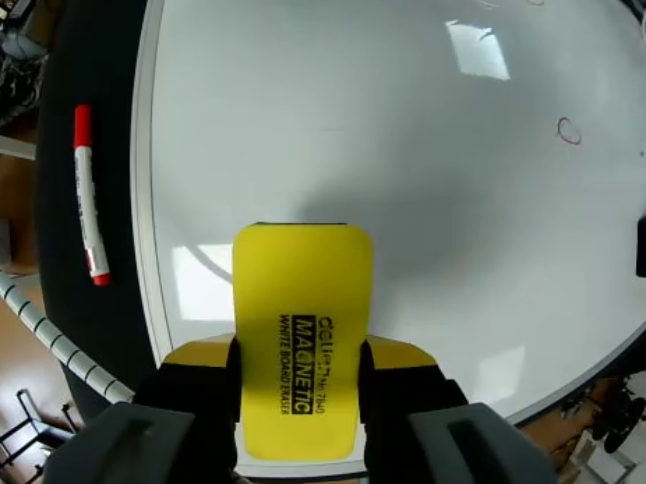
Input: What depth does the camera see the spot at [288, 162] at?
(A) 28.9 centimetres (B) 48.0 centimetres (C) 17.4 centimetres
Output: (C)
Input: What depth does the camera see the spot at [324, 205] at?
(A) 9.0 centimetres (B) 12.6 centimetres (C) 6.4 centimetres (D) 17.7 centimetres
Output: (D)
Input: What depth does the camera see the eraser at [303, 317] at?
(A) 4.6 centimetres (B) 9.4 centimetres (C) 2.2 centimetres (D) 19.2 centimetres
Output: (B)
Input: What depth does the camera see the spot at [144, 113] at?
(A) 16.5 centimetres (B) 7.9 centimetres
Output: (A)
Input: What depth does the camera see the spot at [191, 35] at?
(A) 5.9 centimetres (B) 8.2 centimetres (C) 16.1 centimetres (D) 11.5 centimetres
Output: (C)
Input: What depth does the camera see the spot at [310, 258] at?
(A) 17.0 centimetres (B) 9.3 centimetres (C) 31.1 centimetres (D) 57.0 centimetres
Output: (B)
